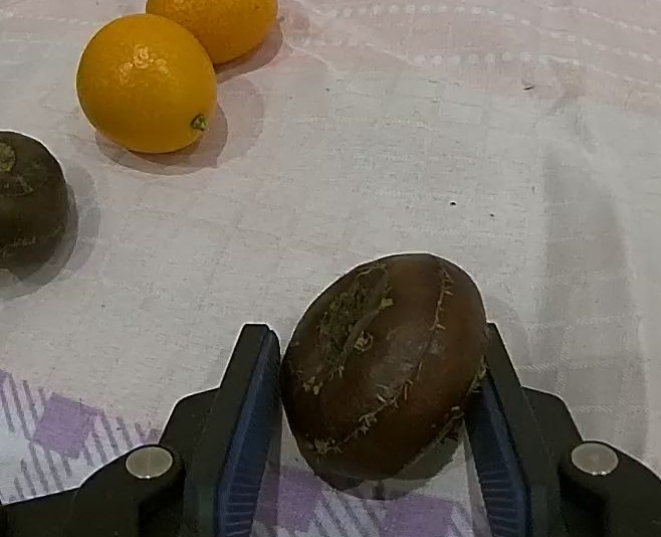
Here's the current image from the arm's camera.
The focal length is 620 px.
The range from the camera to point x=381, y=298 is 10 cm.
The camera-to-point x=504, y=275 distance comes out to 14 cm.
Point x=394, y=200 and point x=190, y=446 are 8 cm apart.
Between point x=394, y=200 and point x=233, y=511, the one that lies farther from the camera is point x=394, y=200.
